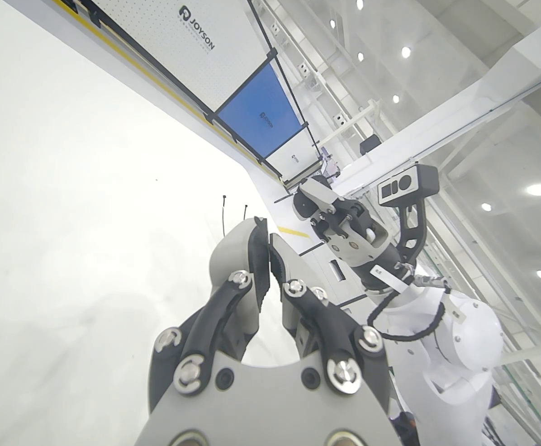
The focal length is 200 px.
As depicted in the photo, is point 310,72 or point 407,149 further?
point 310,72

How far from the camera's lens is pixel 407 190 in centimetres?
23.9

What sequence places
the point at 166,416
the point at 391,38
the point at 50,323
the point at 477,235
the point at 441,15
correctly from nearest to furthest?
the point at 166,416 → the point at 50,323 → the point at 441,15 → the point at 391,38 → the point at 477,235

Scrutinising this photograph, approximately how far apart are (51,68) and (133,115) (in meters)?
0.10

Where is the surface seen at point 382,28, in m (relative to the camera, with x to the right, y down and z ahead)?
(1.702, -2.996, 3.135)

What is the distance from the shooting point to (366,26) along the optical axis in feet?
10.93

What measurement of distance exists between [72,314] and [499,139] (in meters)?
4.11

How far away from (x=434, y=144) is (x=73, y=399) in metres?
3.13

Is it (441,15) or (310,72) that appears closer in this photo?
(441,15)

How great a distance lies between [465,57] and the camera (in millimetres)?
2475

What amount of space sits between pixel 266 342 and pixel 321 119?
4741 mm

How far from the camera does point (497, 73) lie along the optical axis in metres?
1.89

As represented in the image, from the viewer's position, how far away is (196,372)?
56 millimetres

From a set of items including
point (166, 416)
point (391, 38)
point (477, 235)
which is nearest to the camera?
point (166, 416)

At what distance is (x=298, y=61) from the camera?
4.14 m

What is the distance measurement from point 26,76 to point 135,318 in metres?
0.27

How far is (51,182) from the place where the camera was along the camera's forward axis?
17.1cm

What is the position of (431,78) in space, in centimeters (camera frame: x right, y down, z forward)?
(226.1, -204.6, 292.0)

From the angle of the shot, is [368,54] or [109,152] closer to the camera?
[109,152]

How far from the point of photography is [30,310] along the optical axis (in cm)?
12.8

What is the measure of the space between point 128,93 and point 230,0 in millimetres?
1540

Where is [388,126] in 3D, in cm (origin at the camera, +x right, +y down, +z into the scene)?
(215.9, -178.3, 378.7)

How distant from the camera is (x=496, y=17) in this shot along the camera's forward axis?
2133mm
